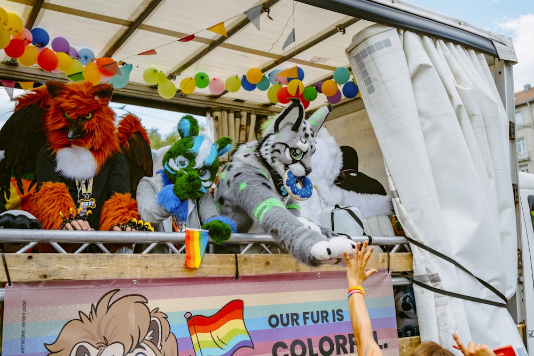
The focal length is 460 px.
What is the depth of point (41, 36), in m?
3.479
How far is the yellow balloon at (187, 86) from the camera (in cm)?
435.2
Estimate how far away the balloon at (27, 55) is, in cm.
348.6
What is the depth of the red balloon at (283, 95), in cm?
429.7
